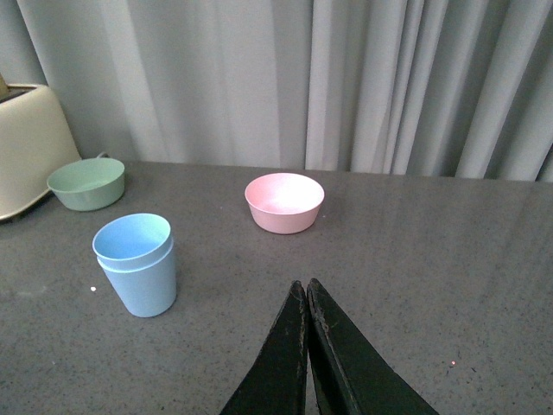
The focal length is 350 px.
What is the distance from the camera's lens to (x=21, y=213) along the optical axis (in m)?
0.560

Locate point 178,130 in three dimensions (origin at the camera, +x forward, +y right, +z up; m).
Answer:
(0.694, -0.199, 0.163)

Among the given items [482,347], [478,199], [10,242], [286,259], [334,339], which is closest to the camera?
[334,339]

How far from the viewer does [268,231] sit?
1.710 feet

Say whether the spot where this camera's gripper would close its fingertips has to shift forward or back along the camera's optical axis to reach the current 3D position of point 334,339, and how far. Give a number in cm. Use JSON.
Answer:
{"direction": "back", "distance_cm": 2.7}

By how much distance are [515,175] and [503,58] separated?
22.5 cm

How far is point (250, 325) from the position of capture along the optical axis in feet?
1.241

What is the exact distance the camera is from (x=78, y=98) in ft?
2.236

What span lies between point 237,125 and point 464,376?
1.756 feet

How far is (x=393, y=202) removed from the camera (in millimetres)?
593

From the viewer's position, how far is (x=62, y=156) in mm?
646

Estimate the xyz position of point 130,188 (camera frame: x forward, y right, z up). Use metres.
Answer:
(0.631, -0.268, 0.043)

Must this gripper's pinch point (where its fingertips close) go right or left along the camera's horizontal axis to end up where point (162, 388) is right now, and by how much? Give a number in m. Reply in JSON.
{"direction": "left", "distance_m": 0.115}

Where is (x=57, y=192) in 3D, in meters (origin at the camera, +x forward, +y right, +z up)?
(0.542, -0.349, 0.031)

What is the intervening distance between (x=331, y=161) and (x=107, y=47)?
46.6 cm

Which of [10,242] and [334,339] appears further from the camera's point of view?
[10,242]

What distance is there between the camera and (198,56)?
610 millimetres

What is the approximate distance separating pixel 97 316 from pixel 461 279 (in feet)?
1.463

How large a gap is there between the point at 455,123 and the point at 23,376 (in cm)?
73.3

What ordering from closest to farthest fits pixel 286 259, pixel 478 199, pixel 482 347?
pixel 482 347 → pixel 286 259 → pixel 478 199

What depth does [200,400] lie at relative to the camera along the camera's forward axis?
1.014 ft

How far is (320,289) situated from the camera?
0.093 metres

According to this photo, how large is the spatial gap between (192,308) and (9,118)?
0.433 meters

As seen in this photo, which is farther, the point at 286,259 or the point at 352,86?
the point at 352,86

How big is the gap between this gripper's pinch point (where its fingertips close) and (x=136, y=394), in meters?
0.294

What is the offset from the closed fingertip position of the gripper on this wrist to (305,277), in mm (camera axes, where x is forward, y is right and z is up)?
(340, 29, -61)
